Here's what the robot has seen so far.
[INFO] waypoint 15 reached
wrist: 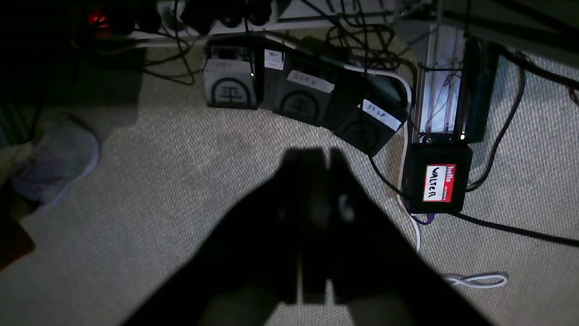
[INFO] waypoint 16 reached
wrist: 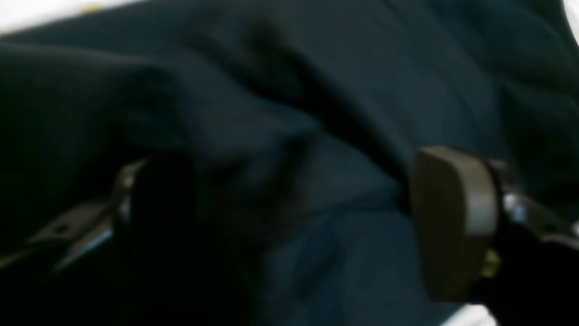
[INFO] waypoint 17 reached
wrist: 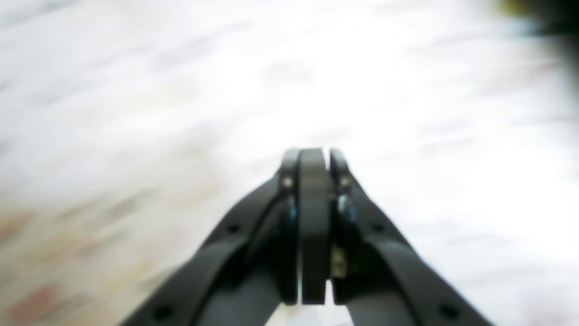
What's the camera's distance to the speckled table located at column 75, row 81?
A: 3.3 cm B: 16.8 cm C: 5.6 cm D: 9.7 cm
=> B
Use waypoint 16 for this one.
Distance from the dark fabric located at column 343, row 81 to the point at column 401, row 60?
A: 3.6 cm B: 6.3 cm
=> A
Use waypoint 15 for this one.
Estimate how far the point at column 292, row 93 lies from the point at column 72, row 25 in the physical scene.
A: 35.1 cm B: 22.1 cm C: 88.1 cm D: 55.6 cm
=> A
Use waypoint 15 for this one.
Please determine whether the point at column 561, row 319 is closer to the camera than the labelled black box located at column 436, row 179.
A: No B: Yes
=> A
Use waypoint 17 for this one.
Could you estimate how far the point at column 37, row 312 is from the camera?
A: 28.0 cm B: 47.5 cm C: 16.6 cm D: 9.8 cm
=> C
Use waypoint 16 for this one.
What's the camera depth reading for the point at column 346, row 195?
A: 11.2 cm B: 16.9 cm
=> B
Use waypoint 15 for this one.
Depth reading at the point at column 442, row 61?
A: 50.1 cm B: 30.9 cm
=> A
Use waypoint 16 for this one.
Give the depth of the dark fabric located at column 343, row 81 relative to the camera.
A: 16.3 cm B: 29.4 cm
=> A
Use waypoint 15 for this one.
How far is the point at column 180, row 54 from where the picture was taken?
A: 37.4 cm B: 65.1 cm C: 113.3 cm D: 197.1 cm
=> B
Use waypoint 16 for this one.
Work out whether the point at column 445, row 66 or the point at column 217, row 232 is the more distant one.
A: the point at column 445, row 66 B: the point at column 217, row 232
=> A
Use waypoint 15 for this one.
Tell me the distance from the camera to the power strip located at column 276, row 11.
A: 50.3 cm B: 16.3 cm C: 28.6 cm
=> A
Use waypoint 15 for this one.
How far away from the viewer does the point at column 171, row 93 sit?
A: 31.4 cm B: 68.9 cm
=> B
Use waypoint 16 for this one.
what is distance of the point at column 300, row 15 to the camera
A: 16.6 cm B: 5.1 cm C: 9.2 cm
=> A
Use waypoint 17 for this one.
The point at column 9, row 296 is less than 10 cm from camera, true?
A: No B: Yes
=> A
